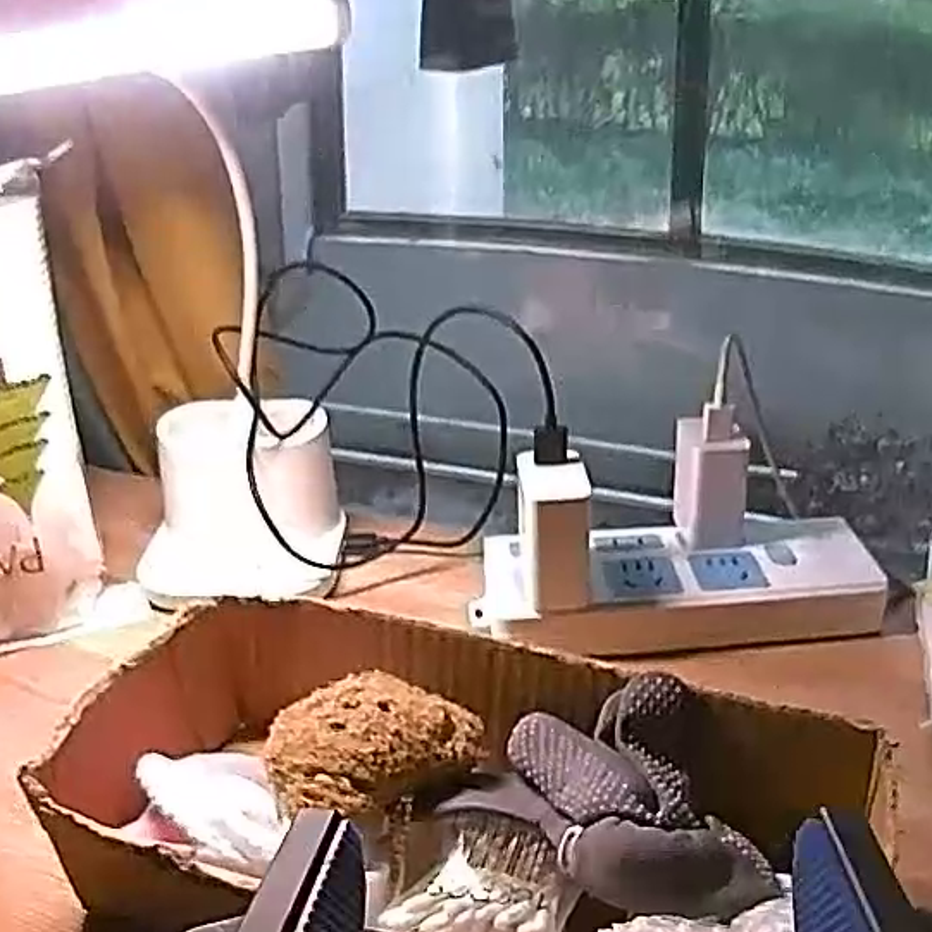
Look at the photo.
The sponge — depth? 33.3 cm.
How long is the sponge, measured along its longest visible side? 7.3 cm.
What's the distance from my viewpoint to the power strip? 48.8 cm.
